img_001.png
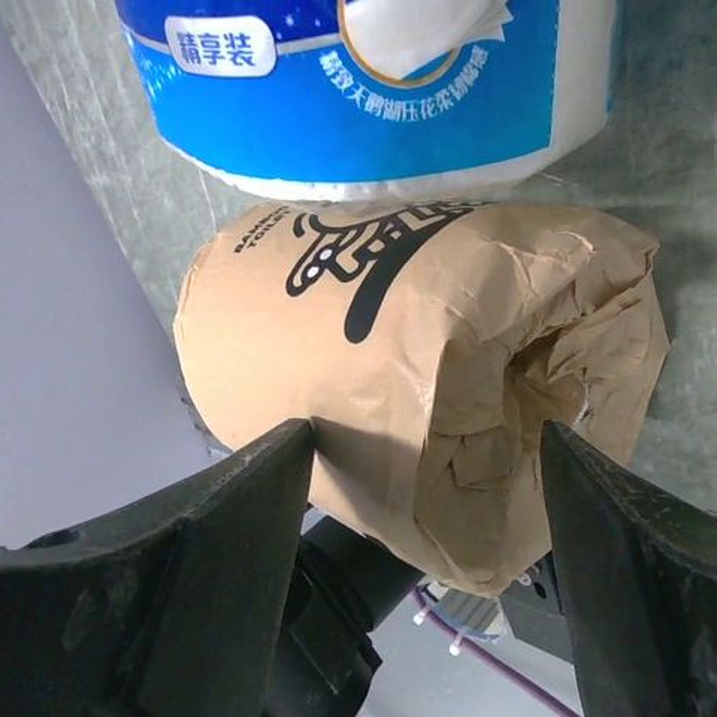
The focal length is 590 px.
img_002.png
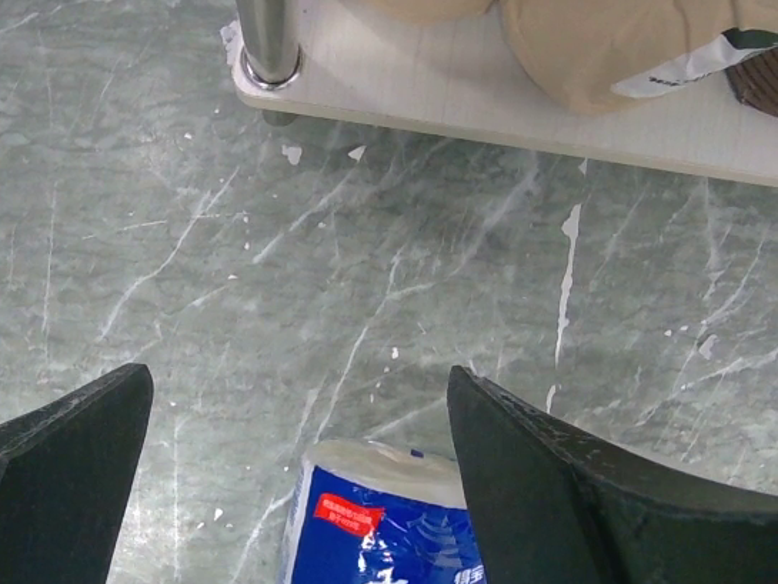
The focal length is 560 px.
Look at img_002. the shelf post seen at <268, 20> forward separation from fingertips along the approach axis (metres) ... 0.143
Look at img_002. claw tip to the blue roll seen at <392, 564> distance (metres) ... 0.131
